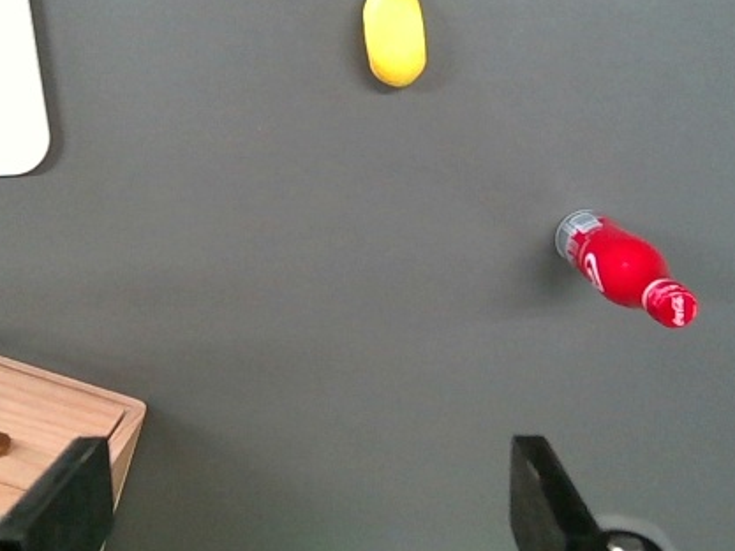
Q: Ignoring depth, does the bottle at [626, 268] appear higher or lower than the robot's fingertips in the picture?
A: Higher
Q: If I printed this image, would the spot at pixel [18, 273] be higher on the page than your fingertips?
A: Yes
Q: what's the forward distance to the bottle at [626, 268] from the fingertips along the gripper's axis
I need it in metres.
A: Around 0.321 m
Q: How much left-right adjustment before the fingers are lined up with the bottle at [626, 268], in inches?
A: 8.0 in to the right
